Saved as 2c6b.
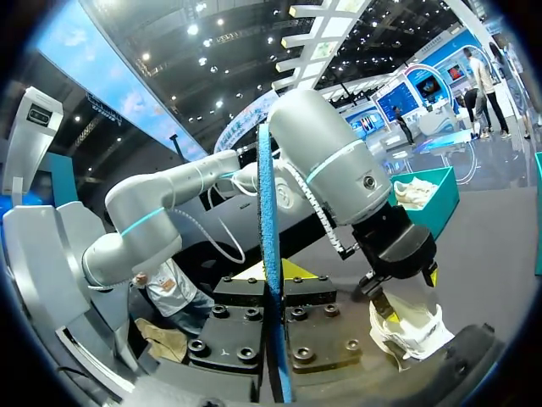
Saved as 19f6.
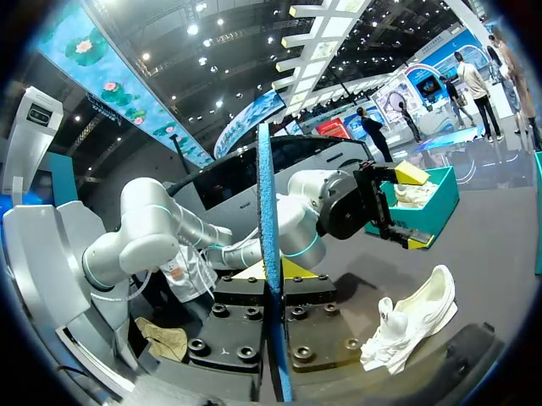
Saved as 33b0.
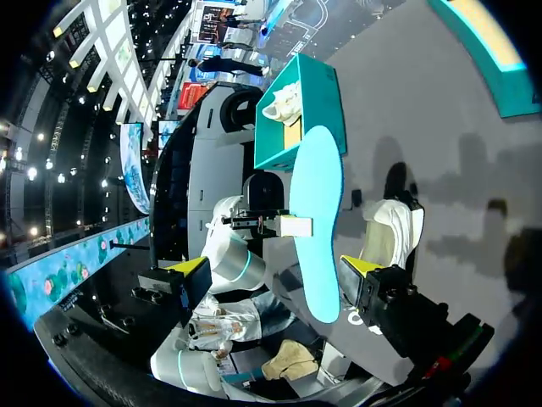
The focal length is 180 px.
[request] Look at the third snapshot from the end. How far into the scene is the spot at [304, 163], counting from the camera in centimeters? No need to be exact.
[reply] 21
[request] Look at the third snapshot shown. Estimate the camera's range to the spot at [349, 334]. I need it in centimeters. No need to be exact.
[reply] 37
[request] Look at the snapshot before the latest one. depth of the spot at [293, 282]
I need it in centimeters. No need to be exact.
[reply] 8
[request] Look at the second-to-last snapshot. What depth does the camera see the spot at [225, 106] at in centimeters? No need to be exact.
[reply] 615
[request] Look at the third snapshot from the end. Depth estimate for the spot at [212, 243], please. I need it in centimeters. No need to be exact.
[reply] 254
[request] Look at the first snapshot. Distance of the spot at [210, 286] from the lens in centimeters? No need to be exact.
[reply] 250
